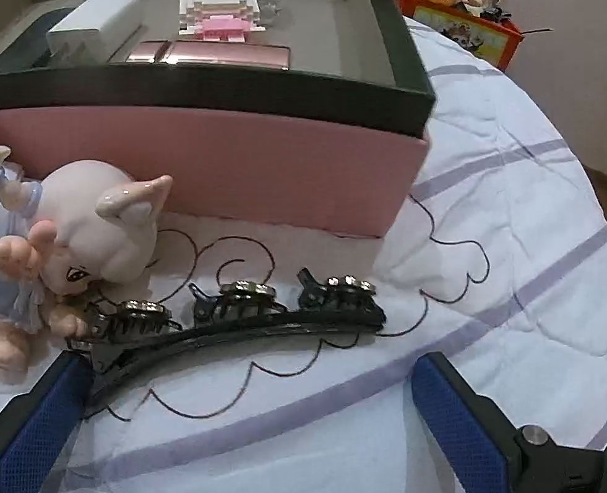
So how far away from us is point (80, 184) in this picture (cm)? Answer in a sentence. In camera coordinates, point (80, 184) has a depth of 8.9 centimetres.
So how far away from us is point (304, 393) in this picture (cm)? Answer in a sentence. Measured from the camera, point (304, 393) is 10.2 centimetres away.
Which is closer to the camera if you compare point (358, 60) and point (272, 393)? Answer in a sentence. In the comparison between point (358, 60) and point (272, 393), the closer to the camera is point (272, 393).
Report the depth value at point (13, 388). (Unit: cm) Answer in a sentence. Point (13, 388) appears at a camera distance of 8.7 centimetres.
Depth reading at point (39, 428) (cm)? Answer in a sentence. The camera depth at point (39, 428) is 6.5 centimetres.
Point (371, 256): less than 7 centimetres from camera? No
